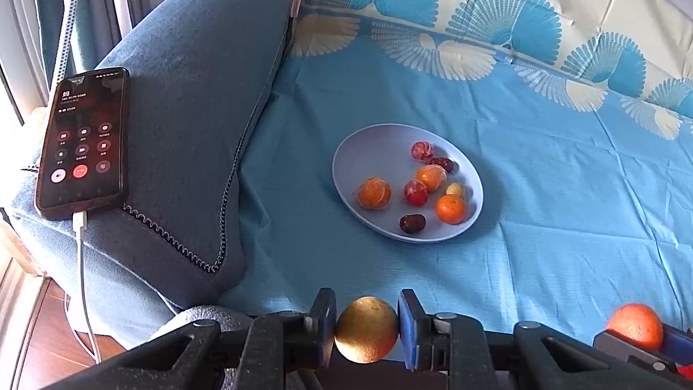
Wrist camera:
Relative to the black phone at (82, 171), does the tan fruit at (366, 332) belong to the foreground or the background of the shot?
The foreground

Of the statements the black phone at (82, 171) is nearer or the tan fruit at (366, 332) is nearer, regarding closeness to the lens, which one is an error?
The black phone is nearer

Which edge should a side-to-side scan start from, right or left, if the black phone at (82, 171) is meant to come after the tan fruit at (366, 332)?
Right

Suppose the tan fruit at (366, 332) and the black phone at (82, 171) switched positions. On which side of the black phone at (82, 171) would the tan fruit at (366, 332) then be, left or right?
Left

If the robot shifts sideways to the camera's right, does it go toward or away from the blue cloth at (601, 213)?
Toward

